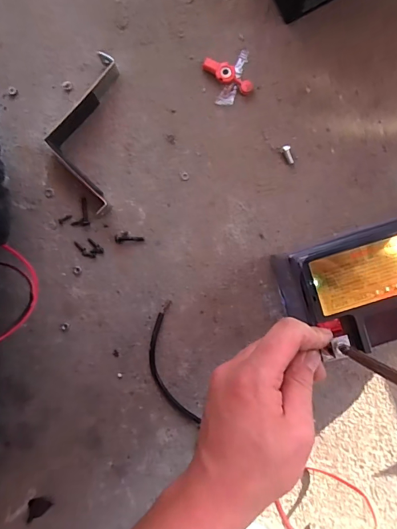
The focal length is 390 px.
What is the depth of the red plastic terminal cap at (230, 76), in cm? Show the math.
Endpoints: (203, 60), (253, 90)
Physical size ≈ 5.1 cm
Size in pixels = √((253 - 203)² + (90 - 60)²) = 58 px
Depth = focal length × physical size / size in pixels = 390 × 5.1 / 58 = 34.3 cm
